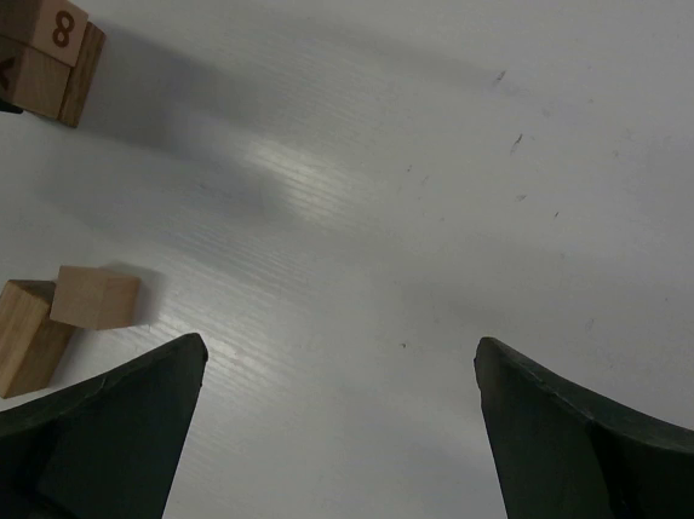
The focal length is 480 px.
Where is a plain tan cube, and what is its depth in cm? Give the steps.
Position in the image: (93, 297)
Endpoints: (90, 328), (101, 268)
Size in pixels = sqrt((101 - 90)^2 + (328 - 268)^2) = 61 px
Actual size: about 3.3 cm
Distance = focal length * actual size / size in pixels = 480 * 3.3 / 61 = 26.0 cm
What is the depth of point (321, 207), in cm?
26.3
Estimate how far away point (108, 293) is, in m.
0.25
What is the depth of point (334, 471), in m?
0.26
